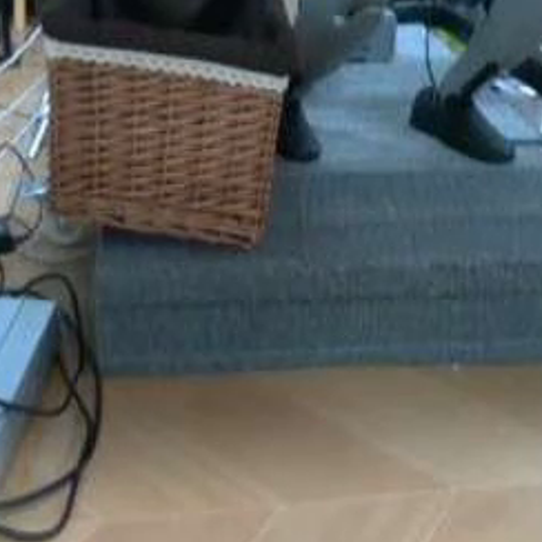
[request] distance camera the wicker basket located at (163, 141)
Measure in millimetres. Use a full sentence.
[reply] From where the picture was taken, the wicker basket located at (163, 141) is about 904 mm away.
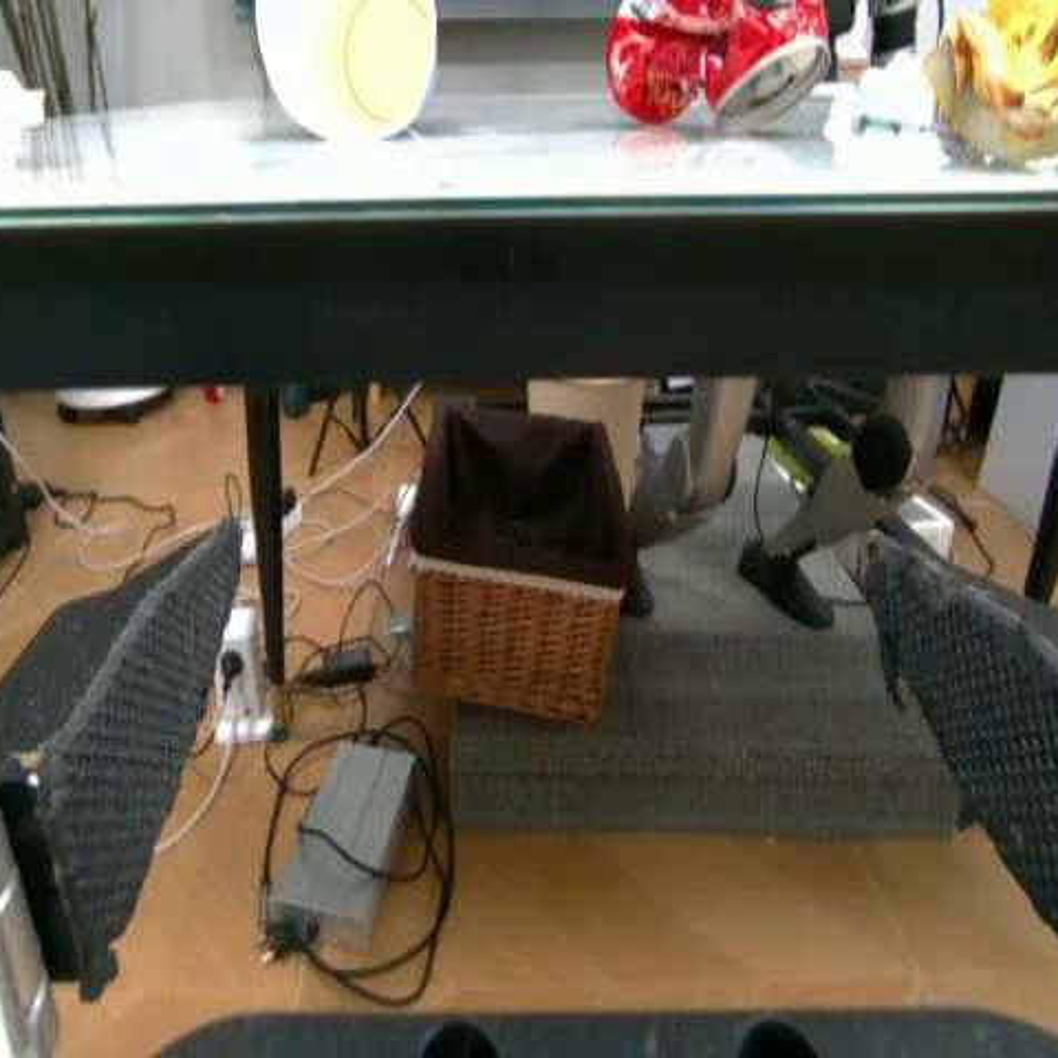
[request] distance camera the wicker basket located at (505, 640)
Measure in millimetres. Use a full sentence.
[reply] From where the picture was taken, the wicker basket located at (505, 640) is about 1025 mm away.
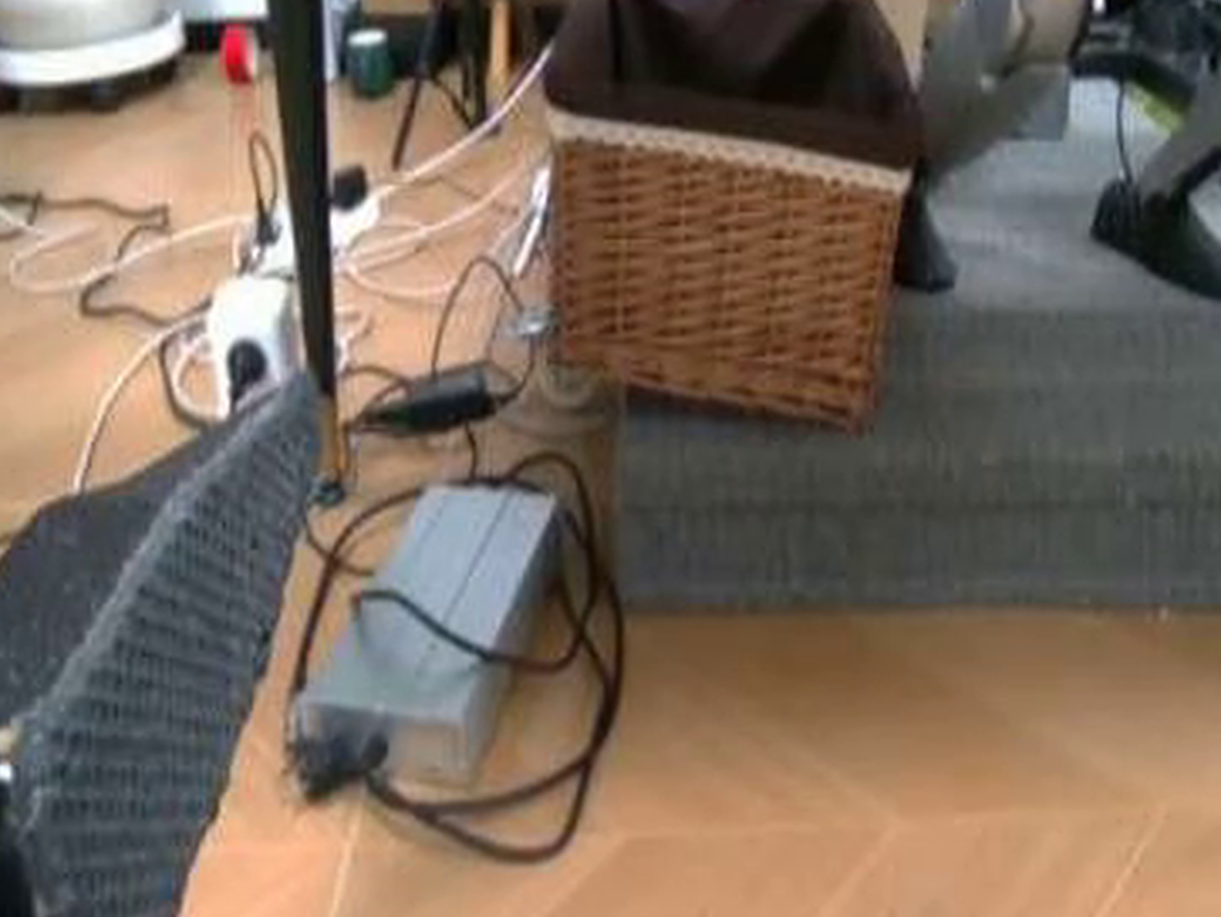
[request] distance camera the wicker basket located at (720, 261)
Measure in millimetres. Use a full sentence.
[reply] From where the picture was taken, the wicker basket located at (720, 261) is about 915 mm away.
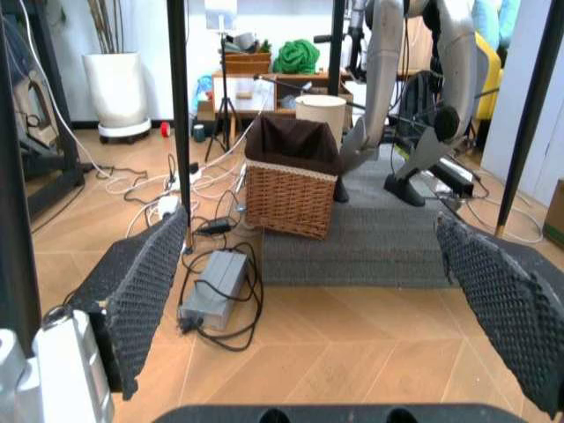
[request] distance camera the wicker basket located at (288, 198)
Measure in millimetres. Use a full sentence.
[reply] From where the picture was taken, the wicker basket located at (288, 198) is about 945 mm away.
